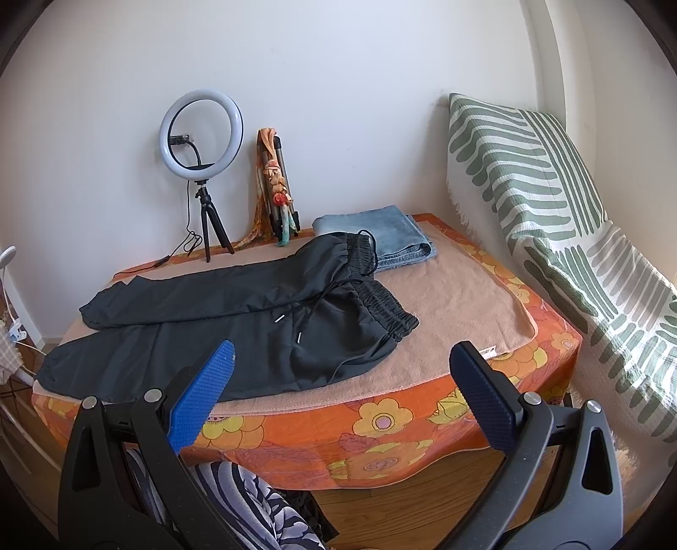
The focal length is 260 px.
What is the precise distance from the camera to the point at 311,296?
456 mm

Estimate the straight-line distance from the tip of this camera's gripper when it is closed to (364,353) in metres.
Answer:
0.209

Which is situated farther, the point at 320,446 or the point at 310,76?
the point at 310,76

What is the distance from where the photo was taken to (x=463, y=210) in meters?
0.670

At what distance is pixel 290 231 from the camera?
2.358ft

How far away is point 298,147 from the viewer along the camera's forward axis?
689 mm

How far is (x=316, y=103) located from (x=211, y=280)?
55.1 cm

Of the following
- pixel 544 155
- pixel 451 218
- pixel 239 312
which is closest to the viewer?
pixel 239 312

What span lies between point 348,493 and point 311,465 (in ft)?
0.580

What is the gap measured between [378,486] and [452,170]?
797 millimetres

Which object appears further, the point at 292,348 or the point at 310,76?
the point at 310,76

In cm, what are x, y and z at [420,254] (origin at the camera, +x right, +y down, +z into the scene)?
(16.5, -2.8, 51.9)

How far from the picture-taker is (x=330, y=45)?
0.548m

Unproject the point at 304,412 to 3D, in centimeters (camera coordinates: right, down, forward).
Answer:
(-4.1, 16.9, 27.2)

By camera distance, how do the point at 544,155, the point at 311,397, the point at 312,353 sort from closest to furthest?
the point at 311,397 → the point at 312,353 → the point at 544,155

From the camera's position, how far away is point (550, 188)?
527 mm

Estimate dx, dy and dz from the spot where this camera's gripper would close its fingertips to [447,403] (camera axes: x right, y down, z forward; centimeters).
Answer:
(12.2, 11.9, 12.6)

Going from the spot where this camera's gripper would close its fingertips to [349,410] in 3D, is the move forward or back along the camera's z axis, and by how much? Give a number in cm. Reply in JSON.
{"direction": "forward", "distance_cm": 14.0}

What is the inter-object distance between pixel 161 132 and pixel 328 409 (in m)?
0.758

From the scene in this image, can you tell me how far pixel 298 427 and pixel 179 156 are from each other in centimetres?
78.2

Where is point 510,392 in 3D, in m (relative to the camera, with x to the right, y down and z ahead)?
(0.056, 0.040, 0.065)

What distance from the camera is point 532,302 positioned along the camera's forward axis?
0.370m

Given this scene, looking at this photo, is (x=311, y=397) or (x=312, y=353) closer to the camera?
(x=311, y=397)

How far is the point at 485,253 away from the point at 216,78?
0.868 m

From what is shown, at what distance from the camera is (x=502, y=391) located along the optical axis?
66 millimetres

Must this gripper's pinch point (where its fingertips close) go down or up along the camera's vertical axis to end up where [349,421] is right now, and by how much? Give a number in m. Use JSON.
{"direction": "down", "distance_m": 0.134}

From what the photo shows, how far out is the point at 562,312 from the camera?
1.174 feet
